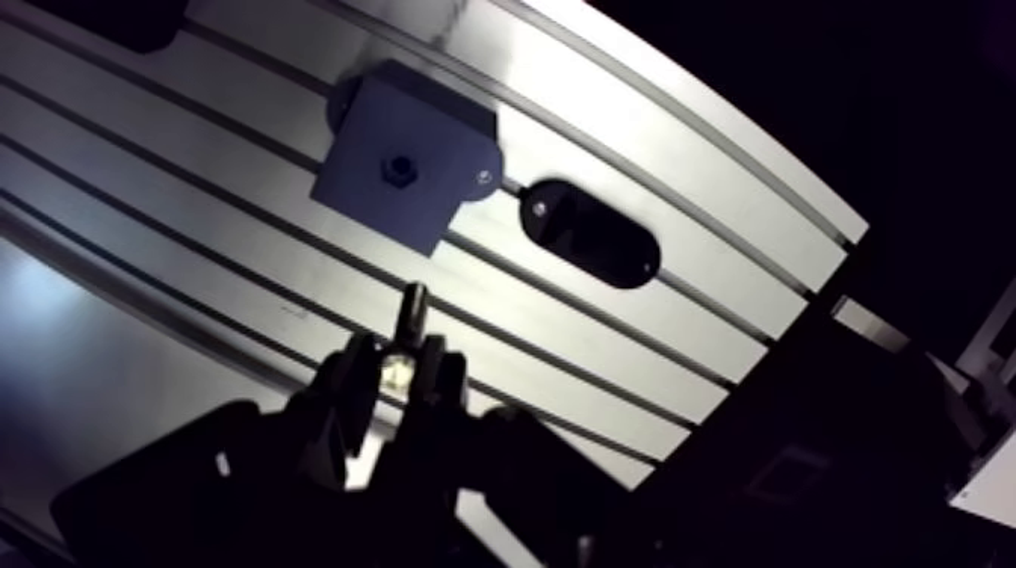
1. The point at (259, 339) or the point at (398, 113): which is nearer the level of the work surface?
the point at (259, 339)
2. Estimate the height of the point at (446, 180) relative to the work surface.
7.0 cm
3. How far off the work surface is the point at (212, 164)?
0.0 cm
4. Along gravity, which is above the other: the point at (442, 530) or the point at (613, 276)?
the point at (442, 530)
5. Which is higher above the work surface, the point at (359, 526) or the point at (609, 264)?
the point at (359, 526)
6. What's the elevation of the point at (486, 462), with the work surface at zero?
26.1 cm
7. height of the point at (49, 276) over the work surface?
1.6 cm
